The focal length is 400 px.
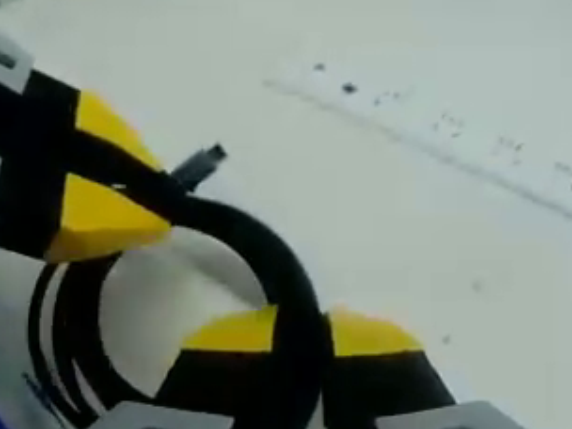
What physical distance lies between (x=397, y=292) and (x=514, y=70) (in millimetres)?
247

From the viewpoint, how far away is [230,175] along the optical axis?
20.6 centimetres

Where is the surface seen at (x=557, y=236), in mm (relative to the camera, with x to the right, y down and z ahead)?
(142, 18, 176)

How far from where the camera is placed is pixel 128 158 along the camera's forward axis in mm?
141

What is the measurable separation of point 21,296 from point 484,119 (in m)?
0.289

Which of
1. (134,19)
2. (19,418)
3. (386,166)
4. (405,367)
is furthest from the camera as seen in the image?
(134,19)

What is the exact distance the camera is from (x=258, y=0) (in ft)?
1.217

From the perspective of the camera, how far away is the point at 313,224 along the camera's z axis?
186mm

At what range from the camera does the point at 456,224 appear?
0.606 feet

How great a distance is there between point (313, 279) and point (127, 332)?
80mm

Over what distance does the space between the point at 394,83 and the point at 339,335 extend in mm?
220

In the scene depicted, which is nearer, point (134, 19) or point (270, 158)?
point (270, 158)

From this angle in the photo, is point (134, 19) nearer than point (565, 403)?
No

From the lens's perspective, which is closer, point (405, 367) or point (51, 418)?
point (405, 367)

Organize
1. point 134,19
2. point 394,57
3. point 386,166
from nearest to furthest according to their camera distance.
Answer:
point 386,166
point 394,57
point 134,19

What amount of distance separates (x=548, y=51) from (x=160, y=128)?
374 millimetres

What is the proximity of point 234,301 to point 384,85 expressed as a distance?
0.612 ft

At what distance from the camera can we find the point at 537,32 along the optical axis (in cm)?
35.0

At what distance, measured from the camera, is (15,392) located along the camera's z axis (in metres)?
0.119

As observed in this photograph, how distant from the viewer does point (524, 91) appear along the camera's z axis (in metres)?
0.266

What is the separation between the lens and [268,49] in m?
0.298

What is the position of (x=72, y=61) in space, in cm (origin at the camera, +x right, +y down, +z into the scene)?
(-18.7, -12.4, 29.1)

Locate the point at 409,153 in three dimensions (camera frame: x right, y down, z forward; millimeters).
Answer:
(70, -34, 219)
